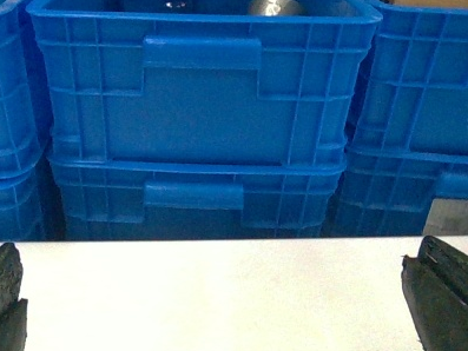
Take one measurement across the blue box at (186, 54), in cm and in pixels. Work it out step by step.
Real span ≈ 29.1 cm
Endpoints: (44, 54), (364, 54)
Span in pixels = 364 - 44 = 320 px
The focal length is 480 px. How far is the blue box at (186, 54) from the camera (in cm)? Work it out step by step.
Distance from the camera = focal length × real span / span in pixels = 480 × 29.1 / 320 = 43.6 cm
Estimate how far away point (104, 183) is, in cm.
50.5
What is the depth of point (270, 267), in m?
0.442
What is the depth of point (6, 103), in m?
0.428
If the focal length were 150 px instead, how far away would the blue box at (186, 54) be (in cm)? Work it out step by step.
Distance from the camera = focal length × real span / span in pixels = 150 × 29.1 / 320 = 13.6 cm
